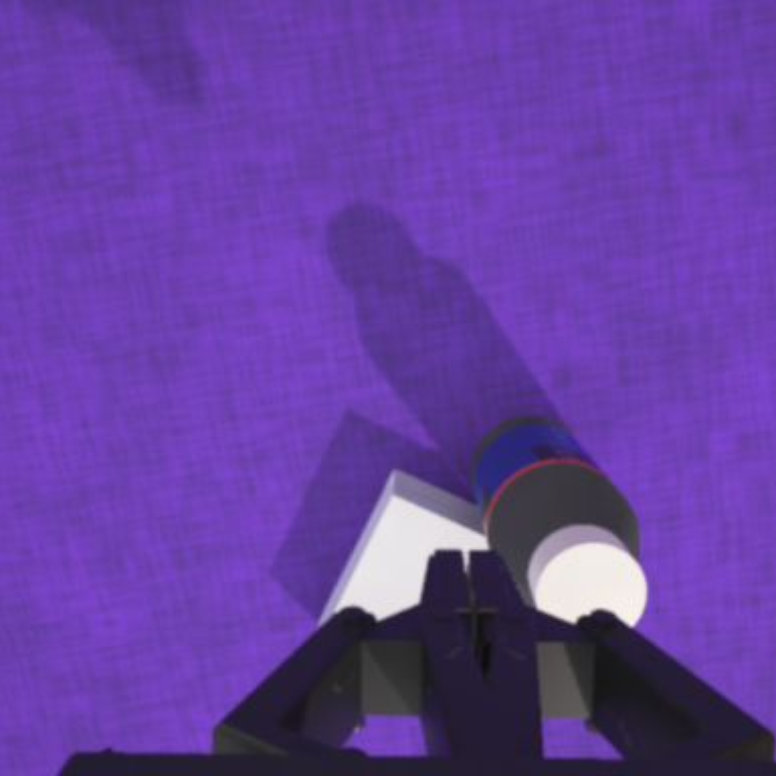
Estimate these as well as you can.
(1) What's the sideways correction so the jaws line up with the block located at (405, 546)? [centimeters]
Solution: 1.6 cm to the left
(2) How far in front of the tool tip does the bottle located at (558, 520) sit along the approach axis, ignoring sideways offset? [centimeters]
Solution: 5.5 cm
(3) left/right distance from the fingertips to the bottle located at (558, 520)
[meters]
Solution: 0.031 m to the right
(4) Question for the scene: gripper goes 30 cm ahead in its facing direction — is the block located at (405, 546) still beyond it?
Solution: No
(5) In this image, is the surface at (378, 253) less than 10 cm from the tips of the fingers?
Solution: No
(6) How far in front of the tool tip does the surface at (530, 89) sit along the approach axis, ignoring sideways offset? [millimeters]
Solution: 142 mm
